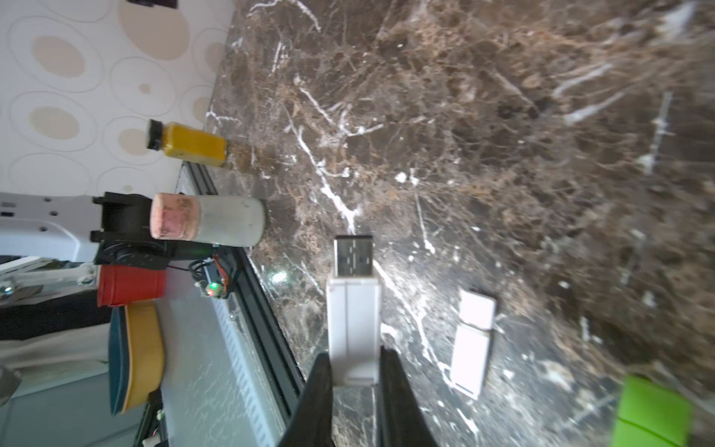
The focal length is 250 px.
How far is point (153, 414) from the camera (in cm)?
61.3
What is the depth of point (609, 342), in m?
0.119
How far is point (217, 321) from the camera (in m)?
0.415
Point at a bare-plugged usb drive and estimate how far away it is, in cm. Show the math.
Position in the image: (353, 287)
Endpoints: (353, 235), (353, 385)
Span in pixels = 385 - 235 = 150 px
Actual span ≈ 5.0 cm
Distance = focal length · actual span / span in pixels = 250 · 5.0 / 150 = 8.3 cm
